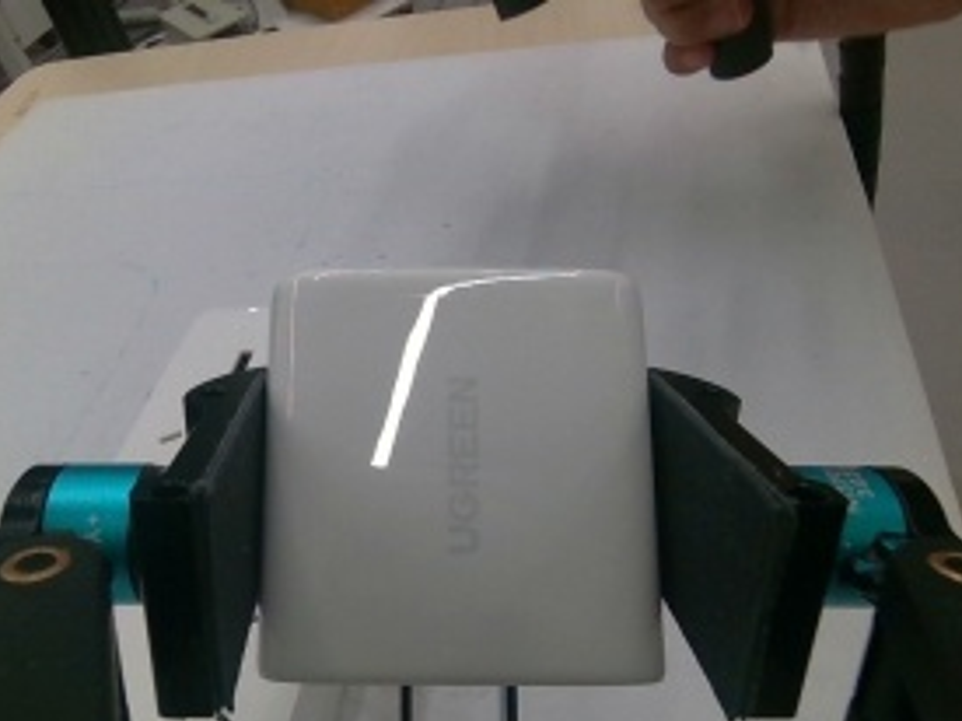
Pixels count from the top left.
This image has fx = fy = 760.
Operator: More than 4 inches wide: is that true of the white UGREEN charger block?
Robot: no
Operator: Estimate the distance between the camera and the white UGREEN charger block.
Robot: 3.6 inches
